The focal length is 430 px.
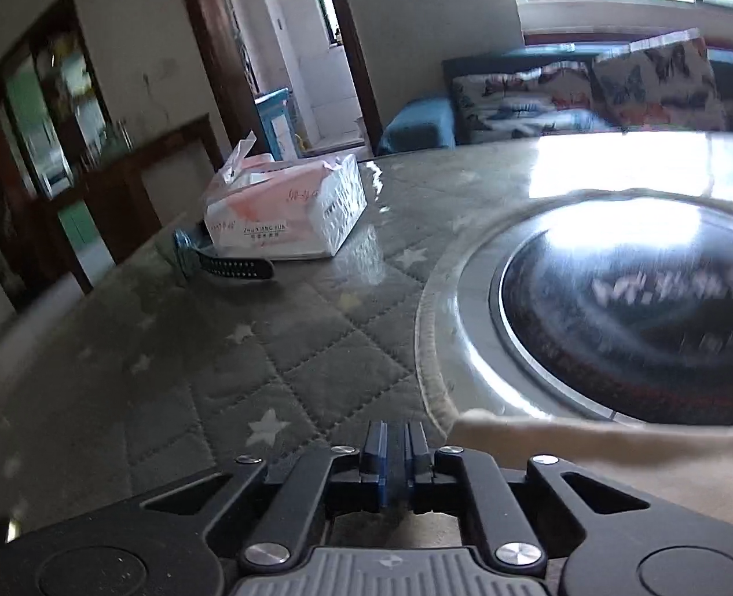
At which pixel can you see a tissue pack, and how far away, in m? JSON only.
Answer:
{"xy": [286, 205], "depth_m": 0.345}

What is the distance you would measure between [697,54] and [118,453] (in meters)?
2.276

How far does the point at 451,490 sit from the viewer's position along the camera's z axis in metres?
0.095

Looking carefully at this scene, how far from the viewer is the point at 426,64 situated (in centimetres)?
185.0

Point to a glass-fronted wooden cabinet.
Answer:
(43, 110)

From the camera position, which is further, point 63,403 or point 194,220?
point 194,220

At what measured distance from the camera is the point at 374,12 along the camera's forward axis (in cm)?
175.1

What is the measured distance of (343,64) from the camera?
3.700 m

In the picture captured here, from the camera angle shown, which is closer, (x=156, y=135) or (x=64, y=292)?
(x=156, y=135)

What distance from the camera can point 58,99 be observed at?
7.581 feet

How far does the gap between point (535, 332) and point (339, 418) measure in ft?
0.372

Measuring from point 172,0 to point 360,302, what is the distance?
2533 mm

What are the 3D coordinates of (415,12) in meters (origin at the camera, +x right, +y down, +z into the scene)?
(0.207, -1.365, 1.718)

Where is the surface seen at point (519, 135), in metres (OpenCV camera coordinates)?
(0.569, -0.626, 1.483)

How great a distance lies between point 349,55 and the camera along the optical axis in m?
1.906

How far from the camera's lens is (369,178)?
512 millimetres

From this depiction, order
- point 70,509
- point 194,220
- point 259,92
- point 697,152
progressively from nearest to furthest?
1. point 70,509
2. point 697,152
3. point 194,220
4. point 259,92

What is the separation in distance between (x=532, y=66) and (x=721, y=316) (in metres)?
1.863

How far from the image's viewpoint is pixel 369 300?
11.27 inches
